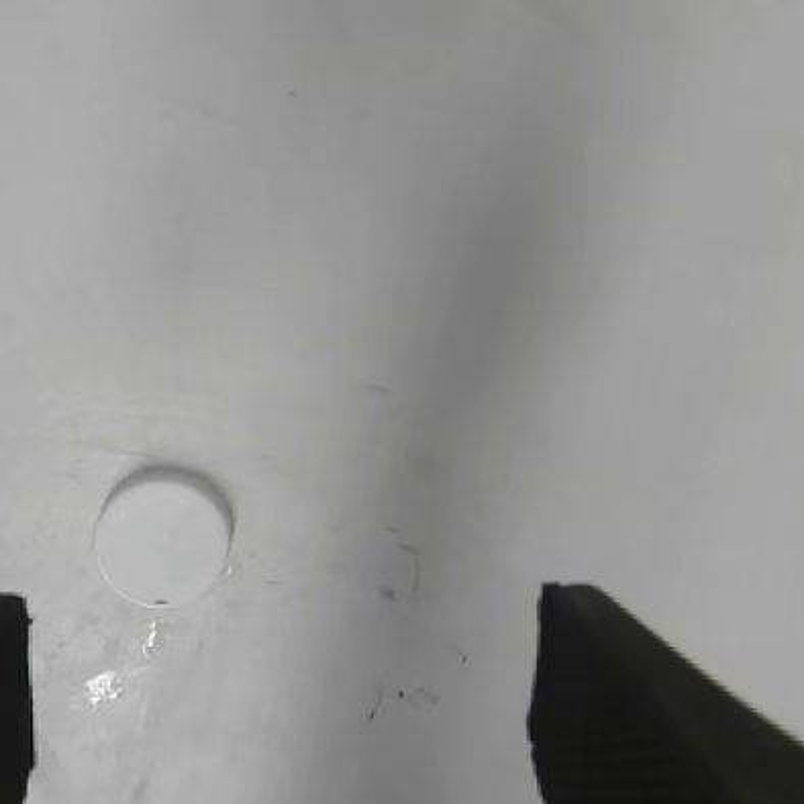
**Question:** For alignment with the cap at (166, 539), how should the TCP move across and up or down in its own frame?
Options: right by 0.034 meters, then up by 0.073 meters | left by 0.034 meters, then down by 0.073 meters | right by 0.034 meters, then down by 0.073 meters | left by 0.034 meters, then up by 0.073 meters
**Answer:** left by 0.034 meters, then down by 0.073 meters

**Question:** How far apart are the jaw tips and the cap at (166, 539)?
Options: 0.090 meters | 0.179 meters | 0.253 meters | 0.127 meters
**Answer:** 0.179 meters

